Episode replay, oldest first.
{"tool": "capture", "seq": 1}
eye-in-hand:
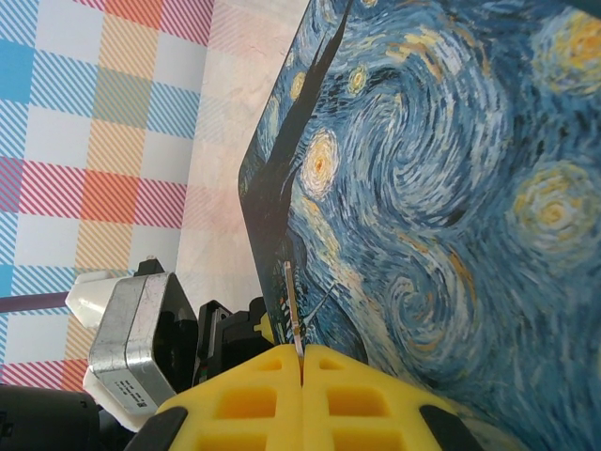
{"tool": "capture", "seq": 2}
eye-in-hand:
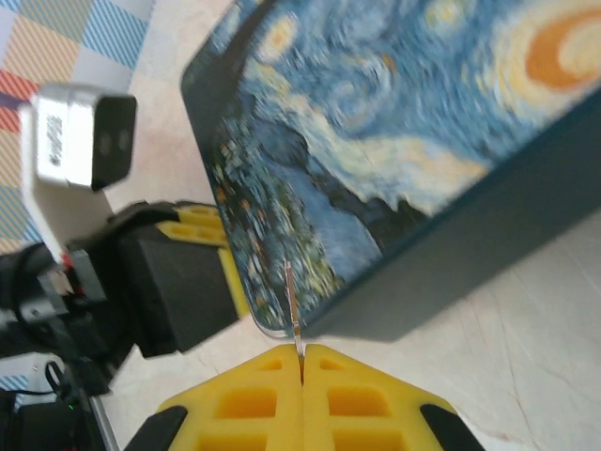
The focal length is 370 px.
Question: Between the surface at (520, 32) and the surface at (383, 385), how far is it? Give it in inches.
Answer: 3.5 inches

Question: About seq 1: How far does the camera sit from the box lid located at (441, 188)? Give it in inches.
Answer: 3.1 inches

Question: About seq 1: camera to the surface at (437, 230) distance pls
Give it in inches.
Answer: 3.1 inches

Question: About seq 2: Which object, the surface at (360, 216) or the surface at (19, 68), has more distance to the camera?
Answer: The surface at (19, 68)

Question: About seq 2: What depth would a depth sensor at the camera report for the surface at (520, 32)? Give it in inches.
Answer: 3.5 inches

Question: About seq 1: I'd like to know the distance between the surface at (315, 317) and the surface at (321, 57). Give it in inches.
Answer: 3.5 inches

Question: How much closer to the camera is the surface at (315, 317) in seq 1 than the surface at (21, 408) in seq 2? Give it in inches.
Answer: 11.7 inches

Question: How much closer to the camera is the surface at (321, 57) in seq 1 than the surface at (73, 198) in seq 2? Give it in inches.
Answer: 1.9 inches

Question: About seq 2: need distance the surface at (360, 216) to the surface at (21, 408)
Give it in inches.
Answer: 19.5 inches

